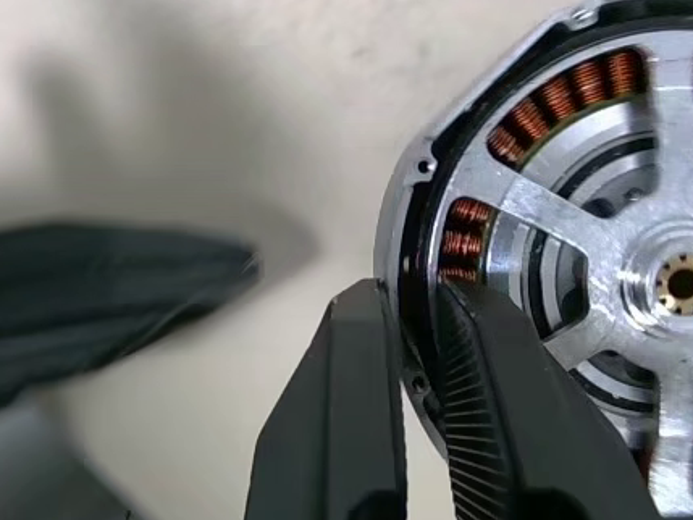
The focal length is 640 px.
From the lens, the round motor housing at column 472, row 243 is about 3.9 inches away.
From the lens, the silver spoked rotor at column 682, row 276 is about 3.5 inches away.
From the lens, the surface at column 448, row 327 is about 3.4 inches away.
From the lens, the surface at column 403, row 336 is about 3.9 inches away.
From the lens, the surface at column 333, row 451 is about 2.4 inches away.
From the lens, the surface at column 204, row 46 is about 6.5 inches away.
